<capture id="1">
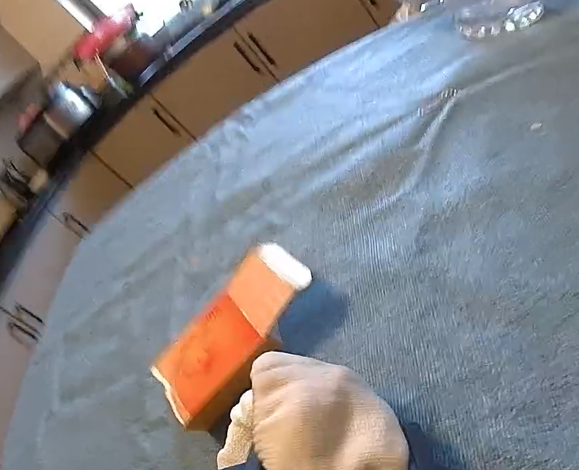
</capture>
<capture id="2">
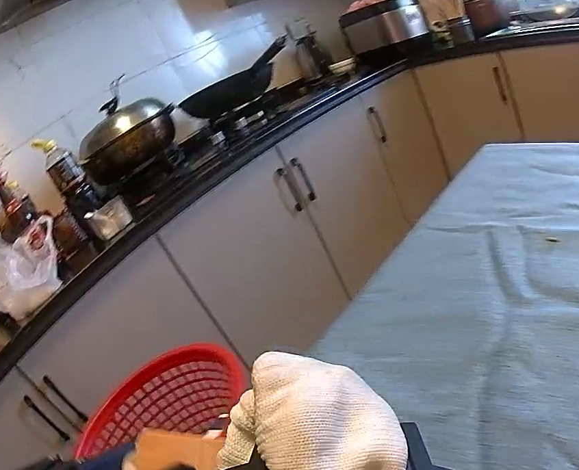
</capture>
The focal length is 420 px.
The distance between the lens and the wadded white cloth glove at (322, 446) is 90mm.
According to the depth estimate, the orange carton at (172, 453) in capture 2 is 196mm from the camera.
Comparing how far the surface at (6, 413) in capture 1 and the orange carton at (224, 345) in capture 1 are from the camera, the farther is the surface at (6, 413) in capture 1.
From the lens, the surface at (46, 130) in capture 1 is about 1419mm away.
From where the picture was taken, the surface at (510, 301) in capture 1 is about 133mm away.
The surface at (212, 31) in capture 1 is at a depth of 1241mm.
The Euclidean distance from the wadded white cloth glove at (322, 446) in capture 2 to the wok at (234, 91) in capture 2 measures 1233mm.
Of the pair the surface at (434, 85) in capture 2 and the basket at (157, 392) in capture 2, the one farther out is the surface at (434, 85) in capture 2.
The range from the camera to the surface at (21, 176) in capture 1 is 1606mm.
